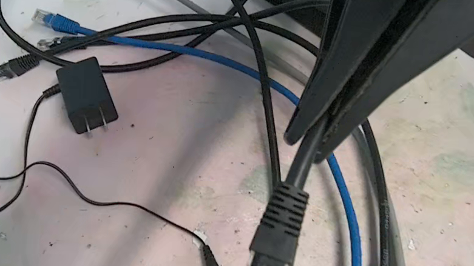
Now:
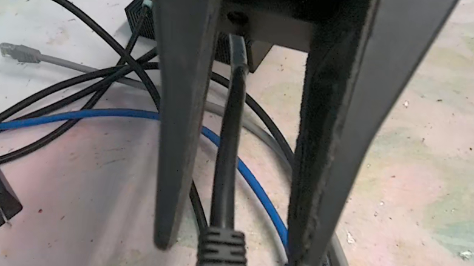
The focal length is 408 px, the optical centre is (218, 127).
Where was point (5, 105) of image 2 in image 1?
[120, 20]
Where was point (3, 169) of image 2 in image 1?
[107, 78]
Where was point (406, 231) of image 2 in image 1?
[467, 257]
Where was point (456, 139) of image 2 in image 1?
out of view
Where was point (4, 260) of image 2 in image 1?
[96, 158]
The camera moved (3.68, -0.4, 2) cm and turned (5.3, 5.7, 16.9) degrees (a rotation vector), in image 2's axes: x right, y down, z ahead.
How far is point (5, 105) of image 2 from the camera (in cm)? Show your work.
Match in image 1: (120, 20)
Lens distortion: small, but non-square pixels can throw off triangulation
Depth ≈ 38.1 cm
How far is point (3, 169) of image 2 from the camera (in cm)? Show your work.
Match in image 1: (107, 78)
Lens distortion: small
With the camera's turn undone = (107, 78) rotated by (-5.3, -5.7, -16.9) degrees = (59, 156)
Disparity in x = 59 - 3 = 56 px
Pixels from centre = 59 - 218 = -159 px
Depth = (focal length · move right - pixels from centre · move ahead) / disparity = (408 · 3.68 - (-159) · 2) / 56 = (1501.44 - (-318)) / 56 = 1819.44 / 56 = 32.5 cm
